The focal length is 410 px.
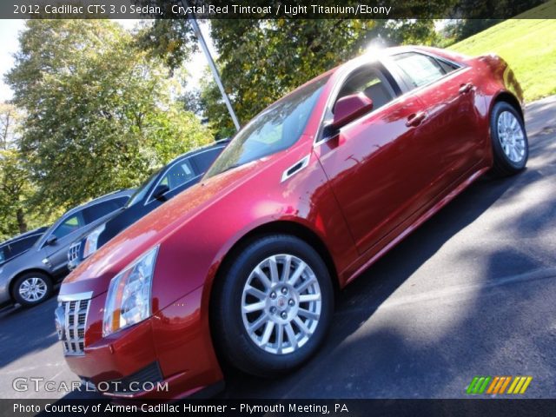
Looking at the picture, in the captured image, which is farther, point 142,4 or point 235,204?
point 142,4

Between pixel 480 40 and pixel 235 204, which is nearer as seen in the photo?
pixel 235 204

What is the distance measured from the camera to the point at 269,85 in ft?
34.7

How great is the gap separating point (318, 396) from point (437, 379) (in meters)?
0.63

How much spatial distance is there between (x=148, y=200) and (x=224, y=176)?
4345 millimetres

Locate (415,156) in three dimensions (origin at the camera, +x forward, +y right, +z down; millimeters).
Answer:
(3324, 1107, -416)

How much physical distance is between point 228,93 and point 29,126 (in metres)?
13.3

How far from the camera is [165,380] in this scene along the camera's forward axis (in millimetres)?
2119

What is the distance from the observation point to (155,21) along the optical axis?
1091 cm

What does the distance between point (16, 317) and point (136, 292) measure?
8413mm

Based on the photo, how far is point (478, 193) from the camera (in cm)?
438

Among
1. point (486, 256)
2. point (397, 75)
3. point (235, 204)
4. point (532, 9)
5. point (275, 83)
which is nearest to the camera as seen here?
point (235, 204)

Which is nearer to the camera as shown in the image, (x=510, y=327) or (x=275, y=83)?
(x=510, y=327)

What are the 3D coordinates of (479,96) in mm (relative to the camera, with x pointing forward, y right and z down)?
(4031, 1960, -1088)

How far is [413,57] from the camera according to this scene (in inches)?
154

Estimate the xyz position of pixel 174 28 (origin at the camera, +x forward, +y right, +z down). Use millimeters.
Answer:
(10703, -2687, -4666)

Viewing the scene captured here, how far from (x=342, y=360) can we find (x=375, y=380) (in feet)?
0.99

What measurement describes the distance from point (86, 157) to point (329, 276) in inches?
731

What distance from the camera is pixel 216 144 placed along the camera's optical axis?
8.48 metres

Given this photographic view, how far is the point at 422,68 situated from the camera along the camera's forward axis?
12.7 feet

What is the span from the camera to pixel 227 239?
91.5 inches

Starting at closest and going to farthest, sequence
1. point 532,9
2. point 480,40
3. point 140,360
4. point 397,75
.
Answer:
1. point 140,360
2. point 397,75
3. point 480,40
4. point 532,9

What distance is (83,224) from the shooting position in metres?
10.3
